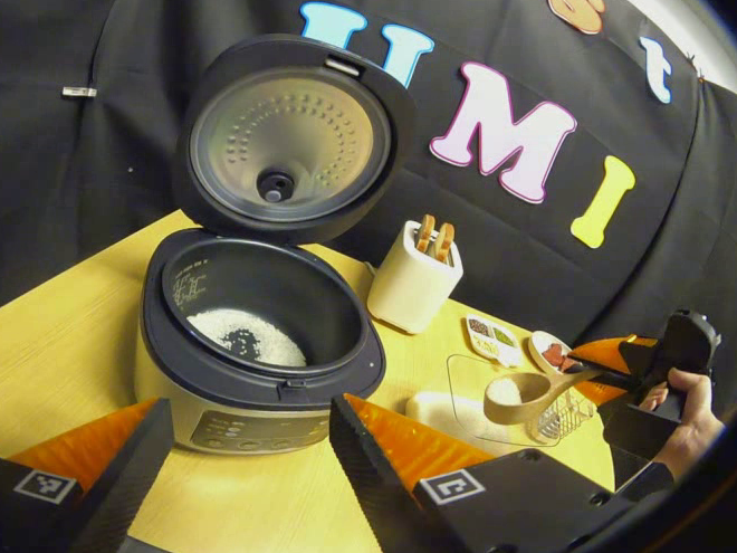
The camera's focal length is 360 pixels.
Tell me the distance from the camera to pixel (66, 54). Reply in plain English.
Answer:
The distance between the camera and pixel (66, 54) comes out to 17.7 in.
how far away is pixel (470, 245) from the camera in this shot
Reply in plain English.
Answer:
Judging by eye, pixel (470, 245) is 37.1 in from the camera.
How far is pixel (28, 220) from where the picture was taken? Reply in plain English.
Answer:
The scene depth at pixel (28, 220) is 23.3 in.
